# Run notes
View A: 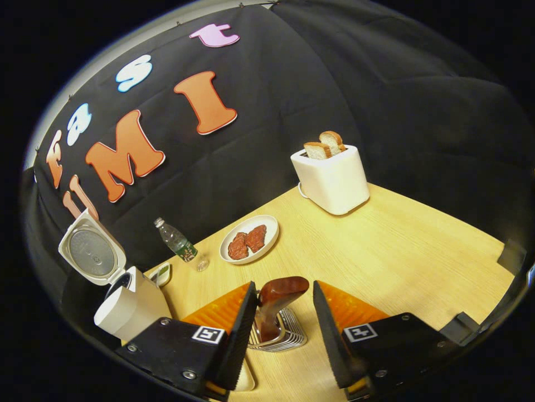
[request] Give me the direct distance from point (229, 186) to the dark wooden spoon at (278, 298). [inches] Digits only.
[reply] 24.4
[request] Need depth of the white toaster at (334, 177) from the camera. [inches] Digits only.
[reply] 14.4
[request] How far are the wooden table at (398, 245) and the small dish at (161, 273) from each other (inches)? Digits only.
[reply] 31.8
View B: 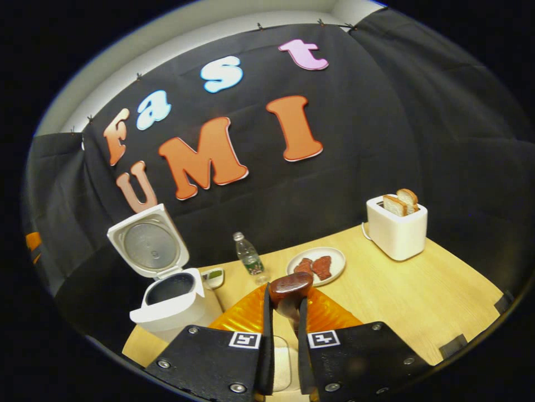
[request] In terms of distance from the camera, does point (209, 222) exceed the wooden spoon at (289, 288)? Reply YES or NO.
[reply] YES
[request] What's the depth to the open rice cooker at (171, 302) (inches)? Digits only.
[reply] 12.0
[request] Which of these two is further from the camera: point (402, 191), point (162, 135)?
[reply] point (162, 135)
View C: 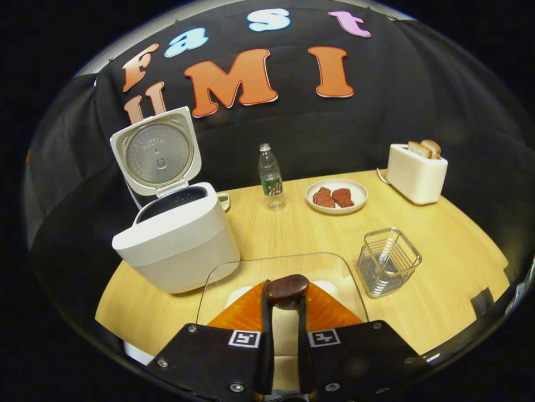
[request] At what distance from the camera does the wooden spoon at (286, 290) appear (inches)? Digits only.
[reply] 4.3
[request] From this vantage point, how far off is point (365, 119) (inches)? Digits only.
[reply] 23.7
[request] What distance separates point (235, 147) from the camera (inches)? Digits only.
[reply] 28.3
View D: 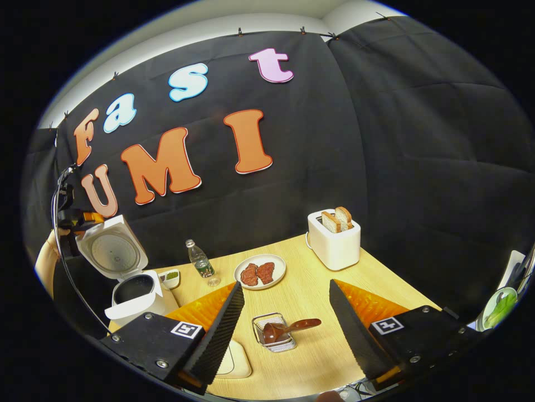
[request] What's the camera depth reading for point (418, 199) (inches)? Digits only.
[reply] 22.0
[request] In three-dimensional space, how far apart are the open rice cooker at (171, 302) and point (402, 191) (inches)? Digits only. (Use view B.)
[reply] 27.6
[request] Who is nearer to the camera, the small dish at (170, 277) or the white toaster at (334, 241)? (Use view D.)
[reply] white toaster
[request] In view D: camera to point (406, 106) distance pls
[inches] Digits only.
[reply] 18.3
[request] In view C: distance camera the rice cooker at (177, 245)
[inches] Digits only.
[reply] 9.8
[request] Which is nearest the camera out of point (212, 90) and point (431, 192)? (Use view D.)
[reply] point (431, 192)
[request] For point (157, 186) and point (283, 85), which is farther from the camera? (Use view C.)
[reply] point (283, 85)
